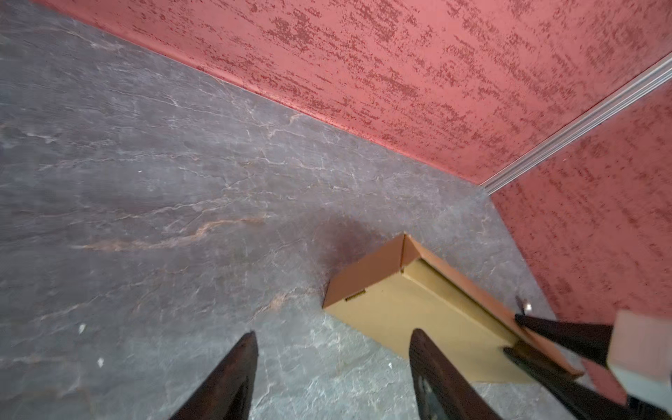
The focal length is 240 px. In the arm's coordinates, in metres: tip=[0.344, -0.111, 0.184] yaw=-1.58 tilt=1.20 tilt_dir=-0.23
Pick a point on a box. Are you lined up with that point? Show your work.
Box: at (400, 291)
Going straight down, the gripper lands at: (236, 383)
Gap right in the picture ~ 0.100 m
Gap up in the picture ~ 0.058 m
Picture right, in the arm's axes = (cos(yaw), sin(yaw)) = (cos(-1.58), sin(-1.58)) = (-0.009, -1.000)
Picture up, in the arm's axes = (-sin(yaw), cos(yaw)) = (1.000, -0.009)
Move = gap right * picture right + gap up * picture up = 0.100 * (-0.009, -1.000) + 0.058 * (1.000, -0.009) = (0.057, -0.101) m
New position = tip + move = (0.344, -0.111) + (0.057, -0.101) = (0.401, -0.212) m
Distance to move = sqrt(0.057**2 + (-0.101)**2) = 0.116 m
Lined up (within 0.02 m)? 0.116 >= 0.02, so no
